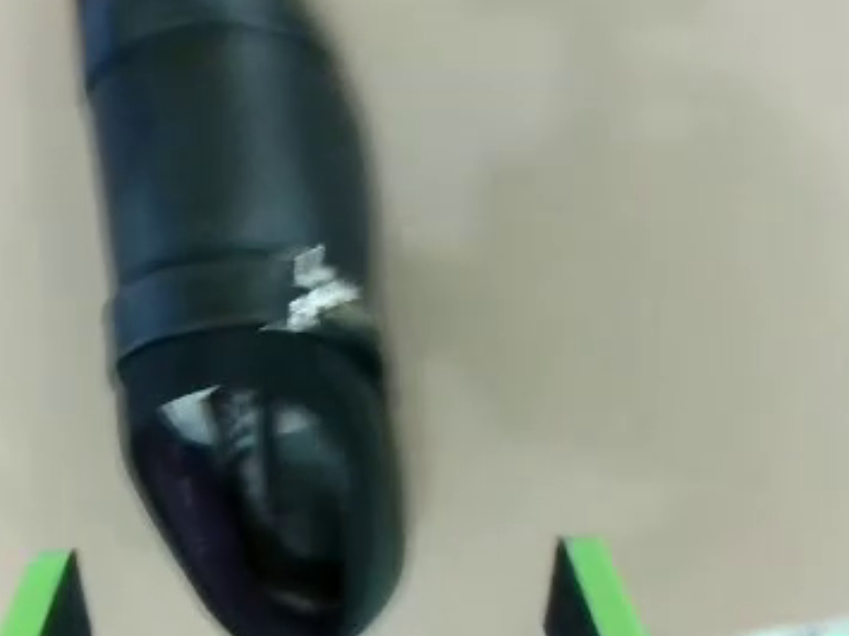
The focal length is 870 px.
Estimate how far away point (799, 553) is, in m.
0.316
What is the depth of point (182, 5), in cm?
25.2
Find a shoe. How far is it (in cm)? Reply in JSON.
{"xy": [230, 240], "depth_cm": 24.0}
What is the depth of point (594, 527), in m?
0.328
